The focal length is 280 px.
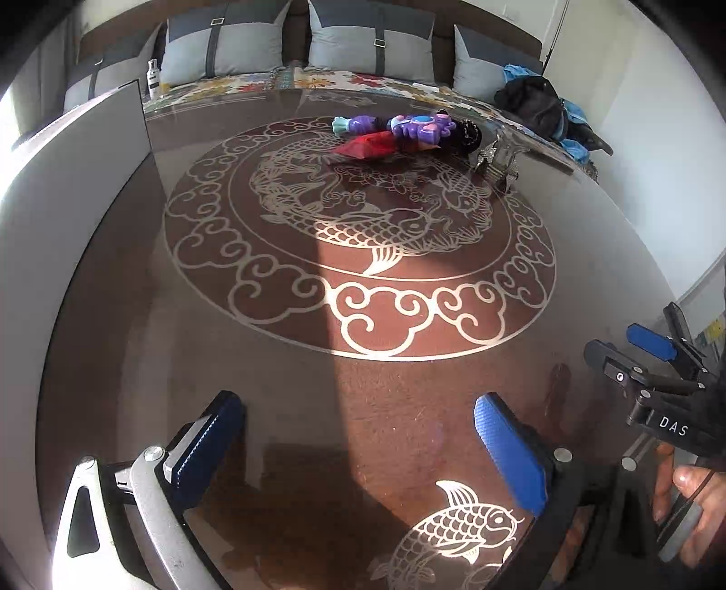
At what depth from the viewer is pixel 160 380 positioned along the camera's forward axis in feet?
0.364

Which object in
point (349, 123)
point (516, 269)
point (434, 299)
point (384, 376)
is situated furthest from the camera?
point (349, 123)

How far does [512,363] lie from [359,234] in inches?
4.95

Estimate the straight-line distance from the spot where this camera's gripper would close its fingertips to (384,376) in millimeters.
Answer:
15

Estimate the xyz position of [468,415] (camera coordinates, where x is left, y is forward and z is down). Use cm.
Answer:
(-5.6, 12.5, 5.0)

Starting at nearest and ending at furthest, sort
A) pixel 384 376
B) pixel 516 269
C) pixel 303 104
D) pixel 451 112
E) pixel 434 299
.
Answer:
pixel 384 376, pixel 434 299, pixel 516 269, pixel 303 104, pixel 451 112

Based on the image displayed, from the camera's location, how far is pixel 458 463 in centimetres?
11.2

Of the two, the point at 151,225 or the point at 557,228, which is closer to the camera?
the point at 151,225

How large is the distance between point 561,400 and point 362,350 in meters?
0.131

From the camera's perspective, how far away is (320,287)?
0.153 meters

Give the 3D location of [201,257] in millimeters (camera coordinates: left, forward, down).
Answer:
(95, 152, -36)

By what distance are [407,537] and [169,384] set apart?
0.130 m

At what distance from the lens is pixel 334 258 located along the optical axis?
0.165m

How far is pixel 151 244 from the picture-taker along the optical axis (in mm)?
152

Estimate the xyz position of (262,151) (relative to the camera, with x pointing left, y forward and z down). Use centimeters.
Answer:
(9.0, 22.7, -15.8)

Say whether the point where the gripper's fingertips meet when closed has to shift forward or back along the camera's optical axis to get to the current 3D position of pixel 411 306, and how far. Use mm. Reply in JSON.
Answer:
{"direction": "forward", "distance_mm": 24}

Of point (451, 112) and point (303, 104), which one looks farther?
point (451, 112)

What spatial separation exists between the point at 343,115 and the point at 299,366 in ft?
1.125

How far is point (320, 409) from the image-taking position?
0.389 ft

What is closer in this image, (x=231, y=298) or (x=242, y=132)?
(x=231, y=298)

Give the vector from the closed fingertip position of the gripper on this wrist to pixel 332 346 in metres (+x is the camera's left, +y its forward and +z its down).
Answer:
(0.011, 0.005, -0.020)

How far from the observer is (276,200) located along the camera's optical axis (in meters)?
0.187

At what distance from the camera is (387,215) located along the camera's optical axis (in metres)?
0.195

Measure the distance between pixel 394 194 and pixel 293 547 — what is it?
239 mm

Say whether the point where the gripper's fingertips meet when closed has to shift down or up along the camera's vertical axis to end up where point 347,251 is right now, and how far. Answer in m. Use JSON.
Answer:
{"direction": "up", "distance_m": 0.074}

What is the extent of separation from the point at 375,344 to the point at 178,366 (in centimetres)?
10.0

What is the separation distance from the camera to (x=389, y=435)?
0.116m
